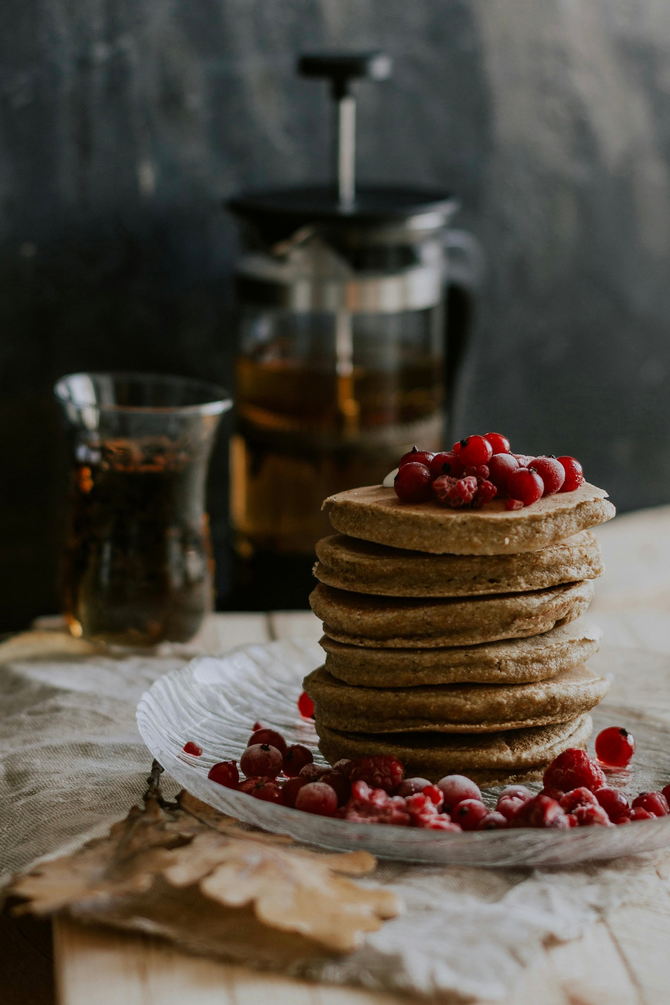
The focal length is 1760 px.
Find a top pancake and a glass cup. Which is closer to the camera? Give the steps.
Top pancake: pixel (466, 523), depth: about 51.7 cm
Glass cup: pixel (139, 505), depth: about 66.4 cm
Depths: 51.7 < 66.4
Answer: top pancake
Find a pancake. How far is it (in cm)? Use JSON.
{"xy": [453, 703], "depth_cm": 52.2}
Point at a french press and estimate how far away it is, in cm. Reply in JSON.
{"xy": [332, 346], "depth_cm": 84.5}
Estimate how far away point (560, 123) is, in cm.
102.2
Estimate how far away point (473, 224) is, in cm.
101.4
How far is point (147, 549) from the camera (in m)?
0.665
